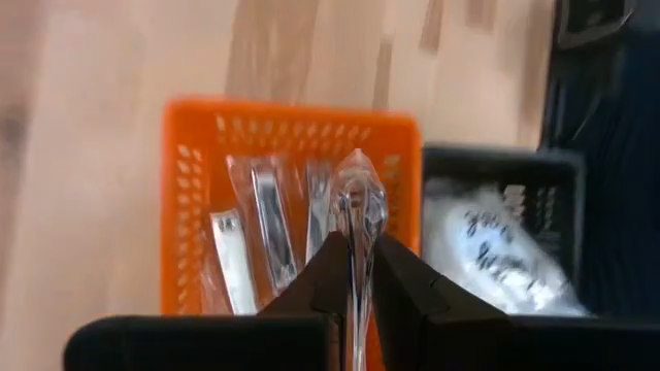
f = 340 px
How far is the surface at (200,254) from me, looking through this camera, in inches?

Somewhere near 7.0 inches.

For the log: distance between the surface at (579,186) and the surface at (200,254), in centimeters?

Straight line: 22.6 centimeters.

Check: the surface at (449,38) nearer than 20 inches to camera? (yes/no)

Yes.

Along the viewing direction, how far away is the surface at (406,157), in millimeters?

Maybe 164 millimeters.

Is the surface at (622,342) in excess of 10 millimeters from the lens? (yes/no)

Yes.

